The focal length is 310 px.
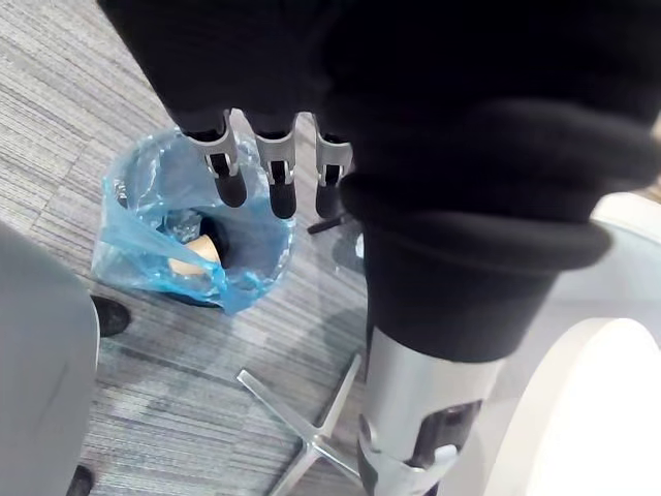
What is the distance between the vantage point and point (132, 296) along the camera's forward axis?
1.826 ft

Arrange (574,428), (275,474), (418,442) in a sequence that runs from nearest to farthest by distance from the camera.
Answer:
1. (418,442)
2. (574,428)
3. (275,474)

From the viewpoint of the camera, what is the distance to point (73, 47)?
20.53 inches

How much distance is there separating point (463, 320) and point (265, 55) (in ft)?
0.22

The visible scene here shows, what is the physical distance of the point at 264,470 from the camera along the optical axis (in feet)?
2.24

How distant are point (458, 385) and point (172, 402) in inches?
25.69

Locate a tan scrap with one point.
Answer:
[205, 248]

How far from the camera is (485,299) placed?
6.4 cm

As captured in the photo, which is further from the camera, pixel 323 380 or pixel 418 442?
pixel 323 380

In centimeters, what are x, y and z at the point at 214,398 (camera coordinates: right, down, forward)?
(-24.6, 28.2, 62.9)

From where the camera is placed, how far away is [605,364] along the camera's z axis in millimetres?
259

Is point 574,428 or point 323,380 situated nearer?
point 574,428

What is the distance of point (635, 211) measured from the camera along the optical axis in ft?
1.28

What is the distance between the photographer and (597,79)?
42 millimetres

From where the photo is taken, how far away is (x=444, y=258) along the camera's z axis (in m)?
0.06

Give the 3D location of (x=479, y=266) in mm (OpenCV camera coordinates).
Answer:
(27, 1, 59)

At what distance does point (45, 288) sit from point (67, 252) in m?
0.42

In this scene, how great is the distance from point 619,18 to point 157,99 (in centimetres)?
71.9
